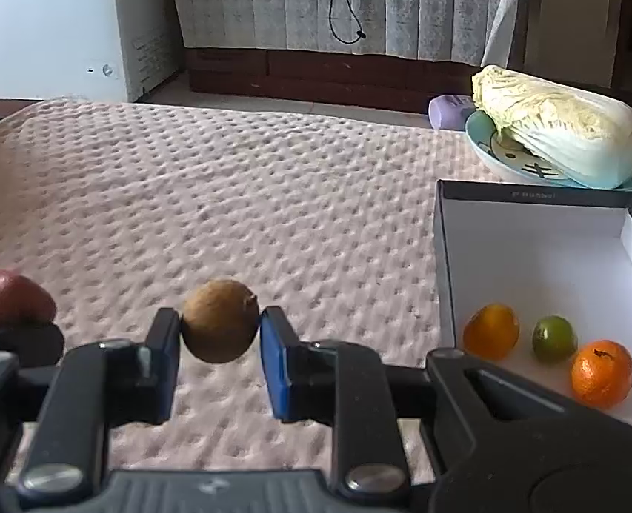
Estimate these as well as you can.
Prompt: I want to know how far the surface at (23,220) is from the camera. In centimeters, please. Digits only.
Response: 43.2

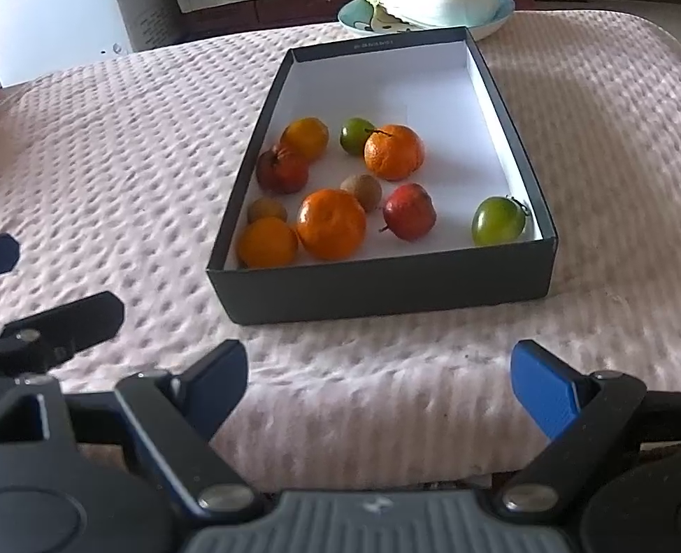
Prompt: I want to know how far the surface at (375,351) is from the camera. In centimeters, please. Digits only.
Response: 25.5

